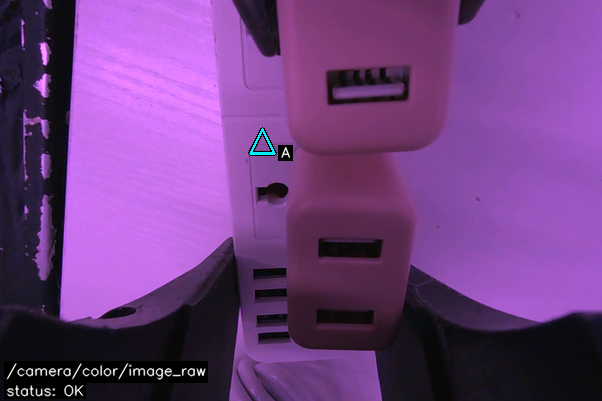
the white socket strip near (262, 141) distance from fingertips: 6cm.
